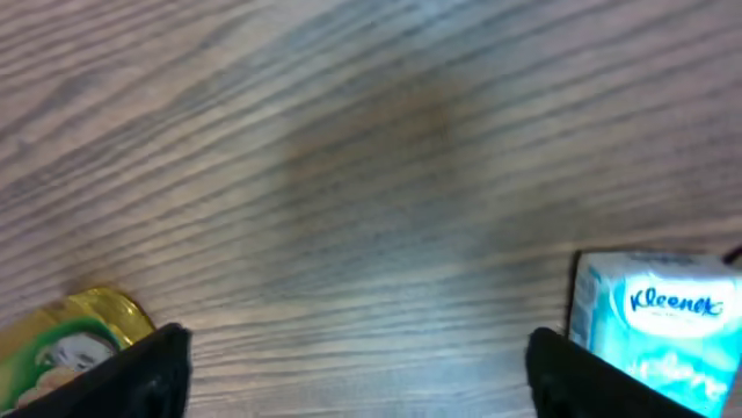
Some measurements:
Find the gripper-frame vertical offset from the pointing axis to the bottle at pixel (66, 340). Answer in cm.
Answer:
In the end effector's frame, the vertical correction needed to align with the bottle at pixel (66, 340) is 4.4 centimeters down.
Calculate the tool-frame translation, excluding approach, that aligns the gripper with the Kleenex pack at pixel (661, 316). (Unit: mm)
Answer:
The sideways and vertical offset from the gripper's axis to the Kleenex pack at pixel (661, 316) is 108 millimeters to the right and 23 millimeters down.
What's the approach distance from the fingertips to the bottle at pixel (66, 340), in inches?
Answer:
Moving straight along its axis, the tool tip reaches the level of the bottle at pixel (66, 340) after 1.8 inches.
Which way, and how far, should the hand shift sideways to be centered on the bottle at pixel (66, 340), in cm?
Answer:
To be in line with the bottle at pixel (66, 340), the fingertips should slide 12.6 centimeters to the left.
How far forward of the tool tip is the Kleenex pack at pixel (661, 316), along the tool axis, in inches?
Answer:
The axial distance from the jaws to the Kleenex pack at pixel (661, 316) is 1.5 inches.
